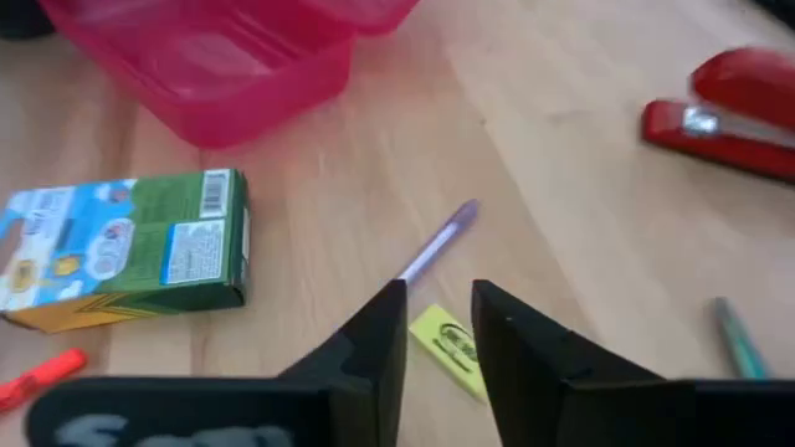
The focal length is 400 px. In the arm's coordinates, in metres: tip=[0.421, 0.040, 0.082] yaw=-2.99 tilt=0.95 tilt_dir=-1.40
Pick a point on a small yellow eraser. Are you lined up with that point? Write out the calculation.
Small yellow eraser: at (444, 344)
Where the gripper would land if it went straight down: (425, 377)
Gap right in the picture: about 0.009 m
Gap up in the picture: about 0.014 m
Picture right, in the arm's axes = (cos(yaw), sin(yaw)) = (cos(-2.99), sin(-2.99)) = (-0.989, -0.151)
Picture up, in the arm's axes = (-sin(yaw), cos(yaw)) = (0.151, -0.989)
Move = gap right * picture right + gap up * picture up = 0.009 * (-0.989, -0.151) + 0.014 * (0.151, -0.989) = (-0.007, -0.015) m
Target = tip + move = (0.421, 0.040) + (-0.007, -0.015) = (0.414, 0.025) m
Length of the move = sqrt((-0.007)^2 + (-0.015)^2) = 0.017 m
Lined up (within 0.02 m)? 0.017 < 0.02, so yes
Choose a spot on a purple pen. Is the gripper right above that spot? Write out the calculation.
Purple pen: at (434, 252)
Where the gripper would land if it went straight down: (425, 377)
Gap right in the picture: about 0.007 m
Gap up in the picture: about 0.066 m
Picture right, in the arm's axes = (cos(yaw), sin(yaw)) = (cos(-2.99), sin(-2.99)) = (-0.989, -0.151)
Picture up, in the arm's axes = (-sin(yaw), cos(yaw)) = (0.151, -0.989)
Move = gap right * picture right + gap up * picture up = 0.007 * (-0.989, -0.151) + 0.066 * (0.151, -0.989) = (0.003, -0.066) m
Target = tip + move = (0.421, 0.040) + (0.003, -0.066) = (0.424, -0.026) m
Length of the move = sqrt(0.003^2 + (-0.066)^2) = 0.066 m
Lined up (within 0.02 m)? 0.066 >= 0.02, so no
